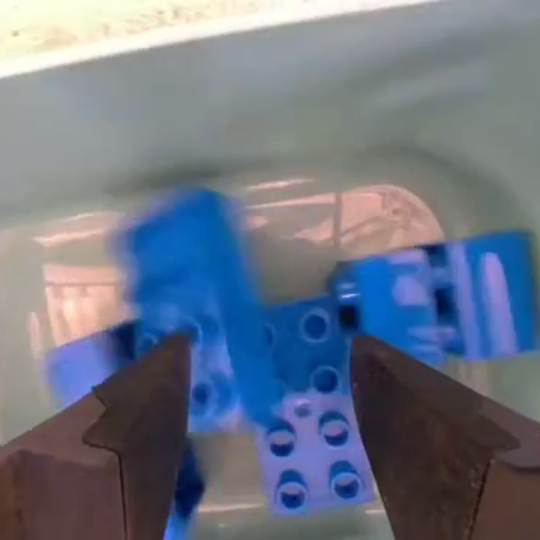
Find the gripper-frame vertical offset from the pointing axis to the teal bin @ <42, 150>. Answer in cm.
up 4.3 centimetres
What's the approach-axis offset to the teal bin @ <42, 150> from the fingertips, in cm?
2.7 centimetres
